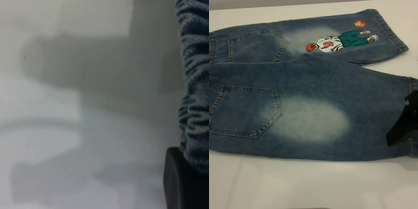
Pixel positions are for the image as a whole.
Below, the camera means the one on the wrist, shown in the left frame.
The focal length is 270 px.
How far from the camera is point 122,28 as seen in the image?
140mm

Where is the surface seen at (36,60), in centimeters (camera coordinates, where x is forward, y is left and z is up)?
(13.3, 3.4, 2.2)

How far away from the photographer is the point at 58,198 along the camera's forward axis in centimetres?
13.4

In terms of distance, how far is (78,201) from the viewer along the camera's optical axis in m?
0.14

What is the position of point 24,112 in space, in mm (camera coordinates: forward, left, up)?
(132, 40, -4)

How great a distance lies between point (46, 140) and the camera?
0.439 ft

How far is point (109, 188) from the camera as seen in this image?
13.9 cm

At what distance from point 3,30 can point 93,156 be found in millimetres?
77

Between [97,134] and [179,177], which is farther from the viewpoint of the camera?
[97,134]

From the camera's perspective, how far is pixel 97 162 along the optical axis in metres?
0.14

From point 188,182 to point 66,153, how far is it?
0.06m

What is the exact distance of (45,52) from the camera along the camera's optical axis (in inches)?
5.29

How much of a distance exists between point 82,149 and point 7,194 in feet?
0.14

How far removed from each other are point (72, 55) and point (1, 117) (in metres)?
0.05

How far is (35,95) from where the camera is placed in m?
0.13

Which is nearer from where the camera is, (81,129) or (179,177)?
(179,177)

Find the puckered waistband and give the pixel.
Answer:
(207,87)
